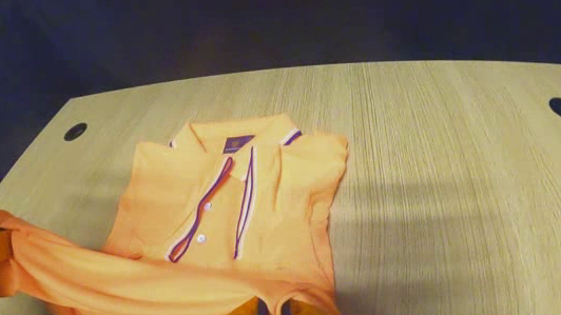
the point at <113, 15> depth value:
50 cm.
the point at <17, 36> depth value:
54 cm.
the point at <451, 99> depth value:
42 cm.
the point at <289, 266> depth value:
27 cm.
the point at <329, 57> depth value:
54 cm.
